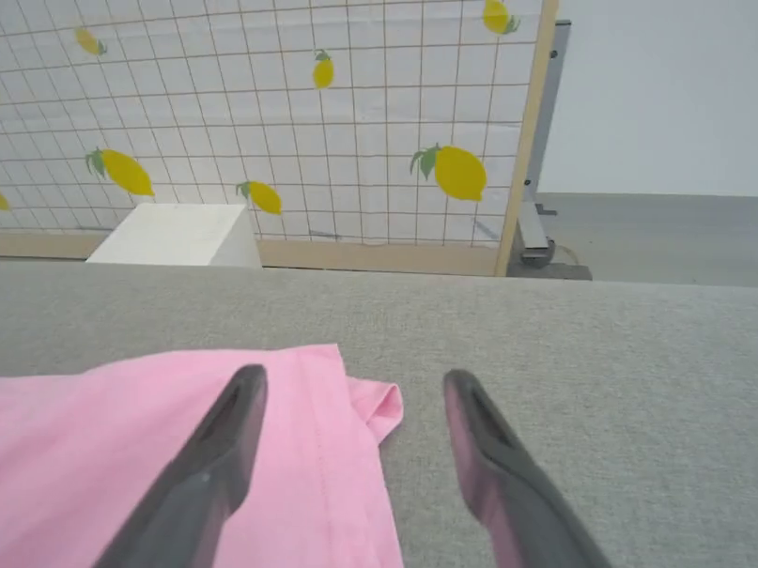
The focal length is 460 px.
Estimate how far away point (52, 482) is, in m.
0.160
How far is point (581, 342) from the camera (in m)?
0.250
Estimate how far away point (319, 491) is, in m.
0.170
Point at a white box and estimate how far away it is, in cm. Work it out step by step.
Position in the image: (177, 236)
Edges: (111, 232), (254, 236)
Apparent size = √((254 − 111)² + (236 − 232)²) = 143 px
Actual size ≈ 25.3 cm
Depth = focal length × actual size ÷ apparent size = 460 × 25.3 ÷ 143 = 81.4 cm
